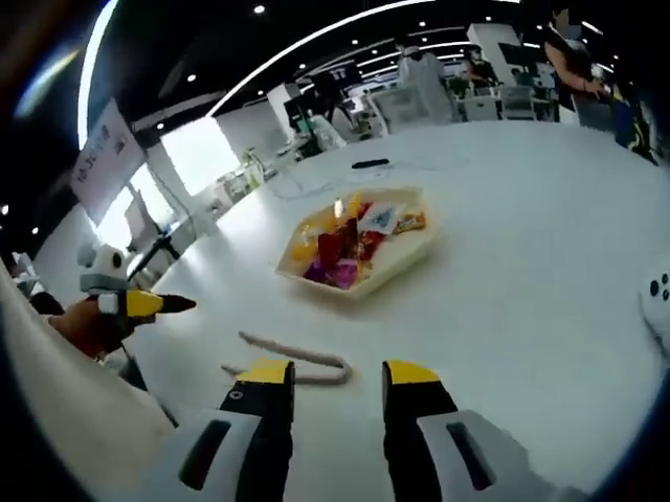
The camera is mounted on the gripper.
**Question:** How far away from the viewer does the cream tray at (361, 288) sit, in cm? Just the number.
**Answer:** 20.3

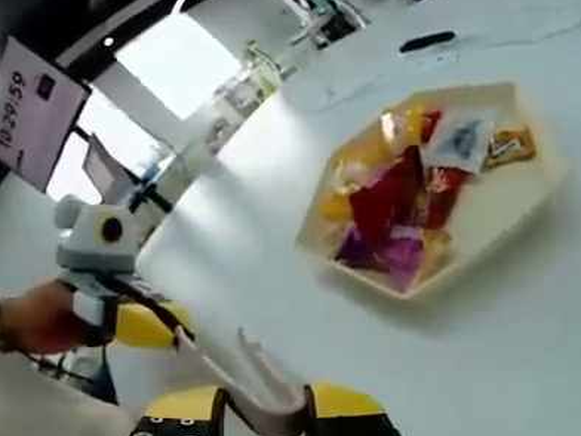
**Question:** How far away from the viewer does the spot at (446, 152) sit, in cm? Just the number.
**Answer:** 21.6

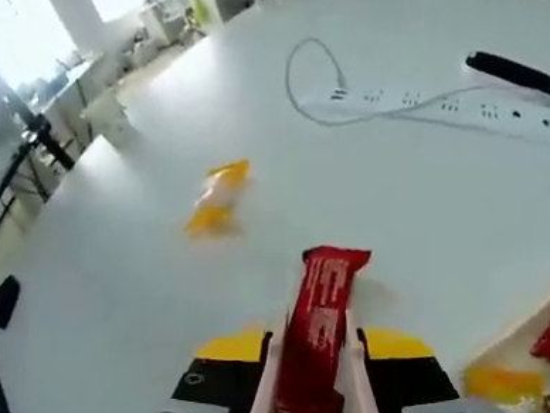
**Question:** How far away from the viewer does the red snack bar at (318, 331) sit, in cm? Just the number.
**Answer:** 13.1

